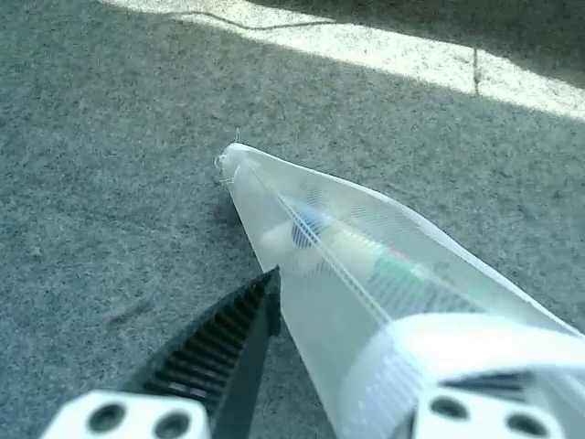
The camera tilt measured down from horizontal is 74 deg.
